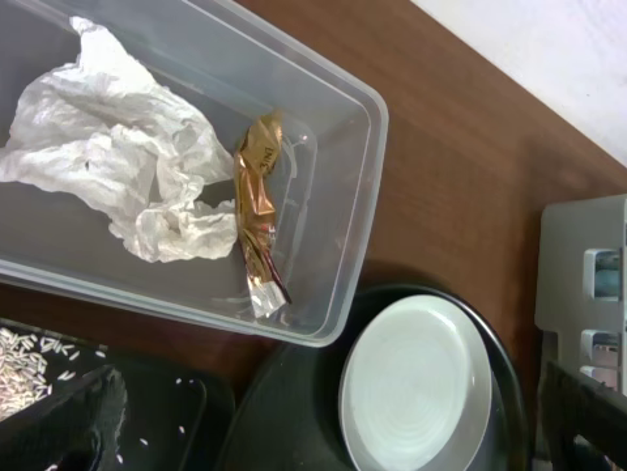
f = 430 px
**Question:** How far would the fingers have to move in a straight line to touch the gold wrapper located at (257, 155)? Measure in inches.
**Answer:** Something like 10.2 in.

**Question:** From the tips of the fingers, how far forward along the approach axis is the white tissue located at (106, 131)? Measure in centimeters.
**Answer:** 19.5 cm more.

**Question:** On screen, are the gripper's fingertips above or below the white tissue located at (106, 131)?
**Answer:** In the image, the gripper's fingertips are below the white tissue located at (106, 131).

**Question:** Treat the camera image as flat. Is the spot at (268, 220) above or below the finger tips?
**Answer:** The spot at (268, 220) appears above the finger tips in the camera image.

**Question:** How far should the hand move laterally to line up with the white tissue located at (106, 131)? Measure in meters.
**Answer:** Roughly 0.143 m to the left.

